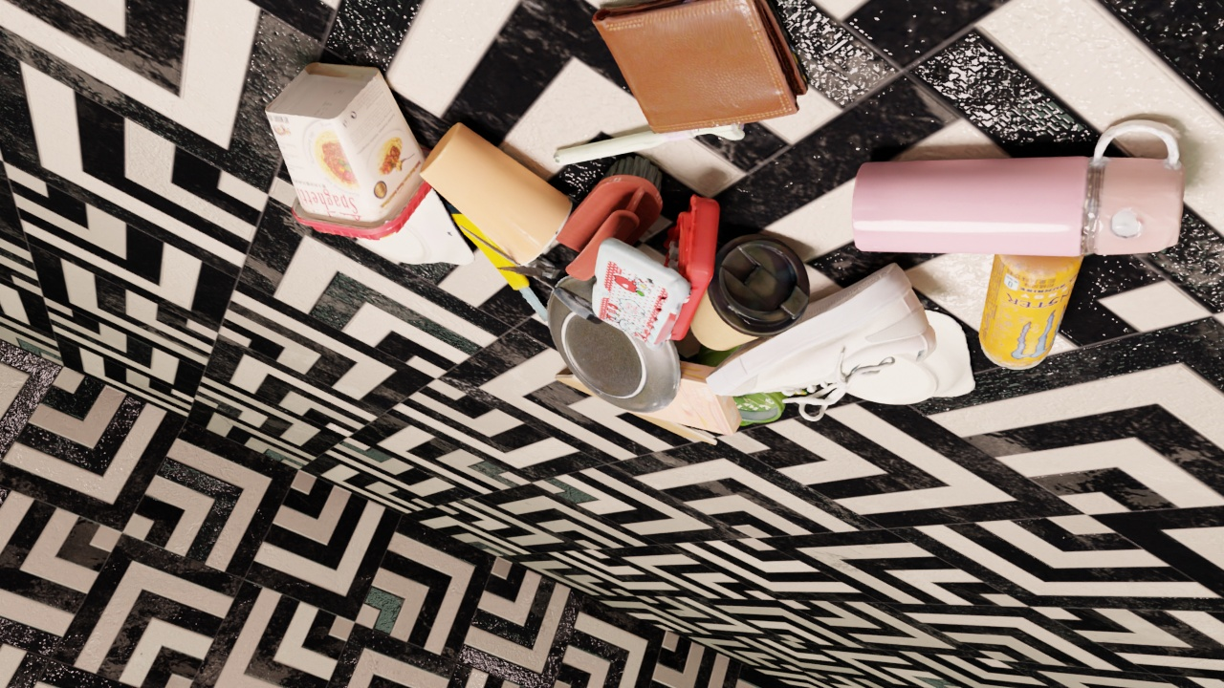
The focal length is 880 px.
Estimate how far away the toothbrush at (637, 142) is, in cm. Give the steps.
Edges: (553, 156), (743, 128)
Physical size across the line of sight ~ 15.3 cm
Size in pixels = sqrt((743 - 553)**2 + (156 - 128)**2) = 192 px
Distance from the camera = focal length * physical size / size in pixels = 880 * 15.3 / 192 = 70.1 cm
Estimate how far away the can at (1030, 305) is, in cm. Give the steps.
Edges: (1029, 255), (1029, 368)
Physical size across the line of sight ~ 8.7 cm
Size in pixels = 368 - 255 = 113 px
Distance from the camera = focal length * physical size / size in pixels = 880 * 8.7 / 113 = 67.8 cm
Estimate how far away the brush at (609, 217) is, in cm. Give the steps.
Edges: (657, 165), (567, 273)
Physical size across the line of sight ~ 12.4 cm
Size in pixels = sqrt((657 - 567)**2 + (273 - 165)**2) = 141 px
Distance from the camera = focal length * physical size / size in pixels = 880 * 12.4 / 141 = 77.4 cm
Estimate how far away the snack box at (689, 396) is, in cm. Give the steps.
Edges: (636, 413), (735, 432)
Physical size across the line of sight ~ 11.2 cm
Size in pixels = sqrt((735 - 636)**2 + (432 - 413)**2) = 101 px
Distance from the camera = focal length * physical size / size in pixels = 880 * 11.2 / 101 = 97.6 cm
